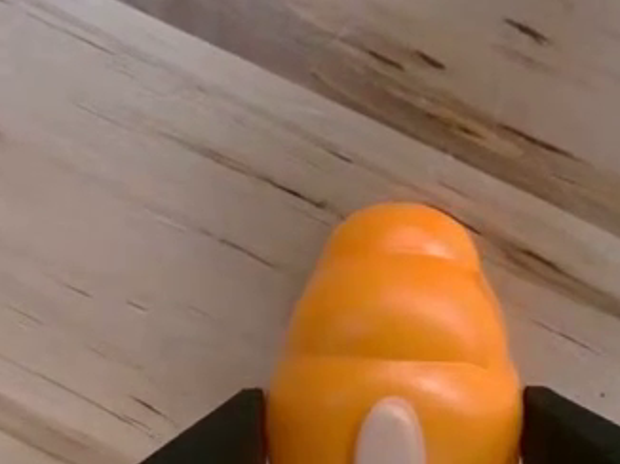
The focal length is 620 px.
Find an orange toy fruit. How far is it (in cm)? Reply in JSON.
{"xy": [396, 385], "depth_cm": 8.7}
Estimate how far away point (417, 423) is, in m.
0.09
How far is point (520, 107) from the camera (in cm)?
9.8
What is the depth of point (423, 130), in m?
0.10
